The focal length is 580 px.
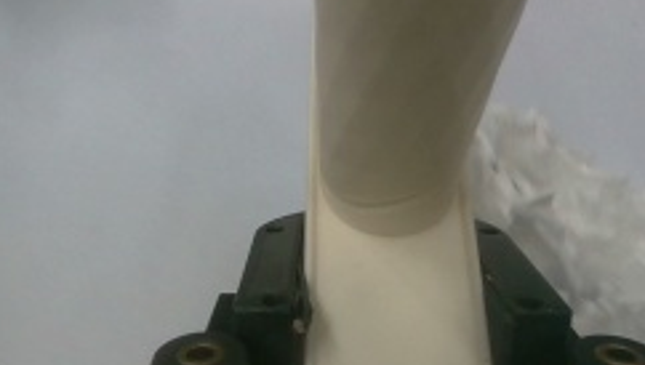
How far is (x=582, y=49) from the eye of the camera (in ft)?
0.828

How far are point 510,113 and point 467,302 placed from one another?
0.531 feet

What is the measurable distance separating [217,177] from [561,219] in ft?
0.404

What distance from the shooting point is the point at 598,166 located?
0.216 m

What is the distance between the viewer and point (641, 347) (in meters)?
0.071

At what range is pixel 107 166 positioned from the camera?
8.59 inches

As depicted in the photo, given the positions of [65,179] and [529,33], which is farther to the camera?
[529,33]

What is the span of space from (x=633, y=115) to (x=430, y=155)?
0.188 m

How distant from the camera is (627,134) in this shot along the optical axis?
0.225 meters

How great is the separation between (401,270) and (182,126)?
16.0 centimetres

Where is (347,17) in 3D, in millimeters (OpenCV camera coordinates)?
(3, -17, 62)

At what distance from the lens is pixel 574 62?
248 mm

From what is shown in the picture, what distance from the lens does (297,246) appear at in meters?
0.094

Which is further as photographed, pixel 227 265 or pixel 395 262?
pixel 227 265

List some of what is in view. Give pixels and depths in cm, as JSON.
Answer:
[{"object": "brush", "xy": [395, 355], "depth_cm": 7.9}]

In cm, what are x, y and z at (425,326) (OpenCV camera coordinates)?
(1.5, 2.1, 8.1)

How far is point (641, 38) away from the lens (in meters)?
0.256
